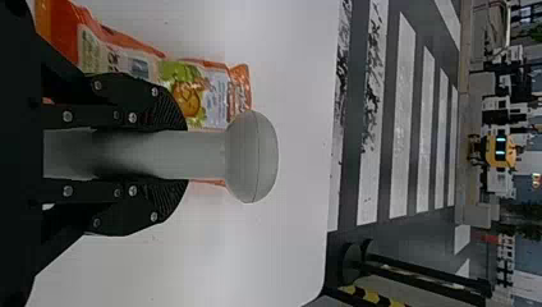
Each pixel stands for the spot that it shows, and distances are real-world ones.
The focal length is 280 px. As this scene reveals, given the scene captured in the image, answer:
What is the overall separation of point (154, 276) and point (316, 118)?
391 millimetres

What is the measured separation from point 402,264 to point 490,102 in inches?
279.58

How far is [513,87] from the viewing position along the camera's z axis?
7.523 m

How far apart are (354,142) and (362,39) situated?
89.0 centimetres

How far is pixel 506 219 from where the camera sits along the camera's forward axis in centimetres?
1026.0

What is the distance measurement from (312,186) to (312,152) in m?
0.066

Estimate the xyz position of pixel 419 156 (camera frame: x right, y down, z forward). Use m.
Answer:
(1.889, 0.058, 3.614)

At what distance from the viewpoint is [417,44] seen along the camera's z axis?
11.298 feet

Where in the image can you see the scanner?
[252,156]

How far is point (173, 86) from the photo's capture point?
265 mm

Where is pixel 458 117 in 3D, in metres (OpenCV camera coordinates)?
(3.562, -0.687, 5.367)

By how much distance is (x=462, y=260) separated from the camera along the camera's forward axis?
19.799ft

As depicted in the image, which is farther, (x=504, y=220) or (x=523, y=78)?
(x=504, y=220)

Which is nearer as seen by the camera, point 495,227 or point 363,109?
point 363,109

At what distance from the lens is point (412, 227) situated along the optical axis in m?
3.441

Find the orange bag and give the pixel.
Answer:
(197, 90)

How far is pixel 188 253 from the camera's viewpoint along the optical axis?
1.160 feet

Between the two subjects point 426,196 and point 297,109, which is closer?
point 297,109

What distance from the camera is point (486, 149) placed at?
5.586 meters
